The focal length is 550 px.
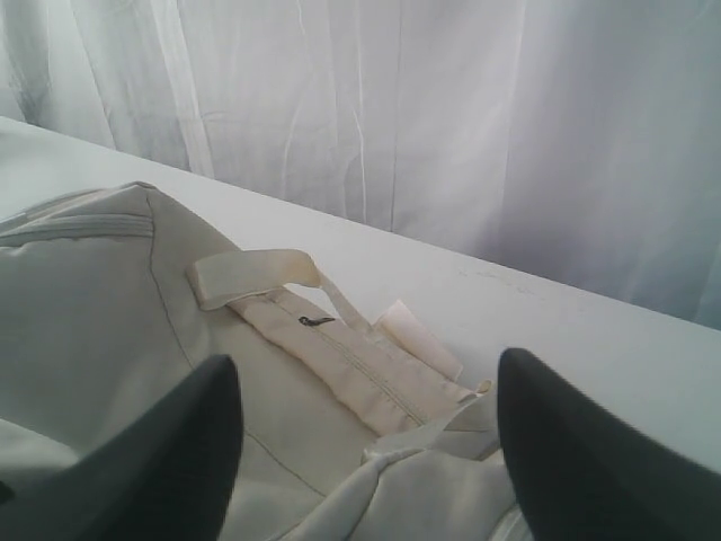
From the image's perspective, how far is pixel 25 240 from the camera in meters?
0.372

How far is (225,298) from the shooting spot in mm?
479

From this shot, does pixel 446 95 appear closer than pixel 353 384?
No

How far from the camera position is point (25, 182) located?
0.852 m

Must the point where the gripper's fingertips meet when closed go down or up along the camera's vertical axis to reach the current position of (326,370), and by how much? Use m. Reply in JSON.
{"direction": "down", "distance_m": 0.068}

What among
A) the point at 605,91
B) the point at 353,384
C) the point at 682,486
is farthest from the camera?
the point at 605,91

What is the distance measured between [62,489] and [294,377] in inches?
15.46

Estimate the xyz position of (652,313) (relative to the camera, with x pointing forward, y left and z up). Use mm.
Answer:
(660, -345, -80)

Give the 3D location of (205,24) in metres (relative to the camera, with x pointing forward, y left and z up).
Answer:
(0.852, 0.235, 0.337)

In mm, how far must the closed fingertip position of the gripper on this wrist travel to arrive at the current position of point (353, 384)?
333

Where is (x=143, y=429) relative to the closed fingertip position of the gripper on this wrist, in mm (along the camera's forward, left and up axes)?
(-32, 35, 5)

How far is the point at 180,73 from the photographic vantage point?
0.934m

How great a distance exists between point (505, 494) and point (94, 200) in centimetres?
34.0

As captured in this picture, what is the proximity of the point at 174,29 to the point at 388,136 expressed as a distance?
0.400m

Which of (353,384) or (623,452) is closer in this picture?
(623,452)

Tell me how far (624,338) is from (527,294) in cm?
11.7

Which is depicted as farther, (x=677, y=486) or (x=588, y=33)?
(x=588, y=33)

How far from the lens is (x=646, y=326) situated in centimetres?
64.0

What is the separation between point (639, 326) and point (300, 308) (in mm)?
400

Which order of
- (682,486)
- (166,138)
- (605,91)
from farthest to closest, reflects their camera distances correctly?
(166,138)
(605,91)
(682,486)

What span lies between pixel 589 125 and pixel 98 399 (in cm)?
56.4

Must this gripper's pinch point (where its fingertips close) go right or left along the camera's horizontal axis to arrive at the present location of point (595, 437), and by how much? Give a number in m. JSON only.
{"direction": "right", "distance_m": 0.033}

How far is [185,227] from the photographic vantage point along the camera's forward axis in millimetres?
473

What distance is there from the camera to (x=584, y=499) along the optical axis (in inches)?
3.11

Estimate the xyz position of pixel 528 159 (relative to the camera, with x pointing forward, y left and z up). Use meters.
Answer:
(0.697, -0.212, 0.108)

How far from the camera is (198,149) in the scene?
1.005 metres

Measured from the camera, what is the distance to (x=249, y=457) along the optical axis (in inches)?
15.60
